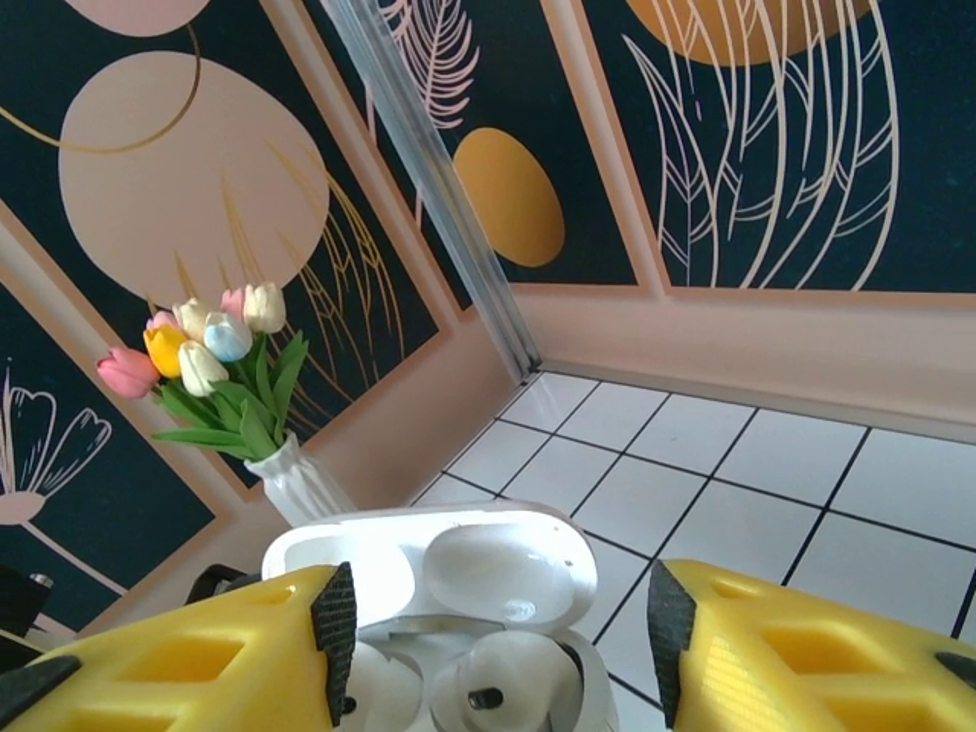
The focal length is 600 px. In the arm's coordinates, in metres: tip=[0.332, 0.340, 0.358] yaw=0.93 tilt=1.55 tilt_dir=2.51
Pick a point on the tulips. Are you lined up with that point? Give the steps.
Tulips: at (214, 343)
Going straight down, the gripper lands: below the picture
Gap right in the picture ≈ -0.251 m
Gap up in the picture ≈ 0.360 m
Picture right, in the arm's axes = (cos(yaw), sin(yaw)) = (cos(0.93), sin(0.93)) = (0.598, 0.802)
Picture up, in the arm's axes = (-sin(yaw), cos(yaw)) = (-0.802, 0.598)
Move = gap right × picture right + gap up × picture up = -0.251 × (0.598, 0.802) + 0.360 × (-0.802, 0.598) = (-0.439, 0.014) m
Target = tip + move = (0.332, 0.340) + (-0.439, 0.014) = (-0.107, 0.354) m
Length of the move = √((-0.439)² + 0.014²) = 0.439 m
Lined up (within 0.02 m)? 0.439 ≥ 0.02, so no
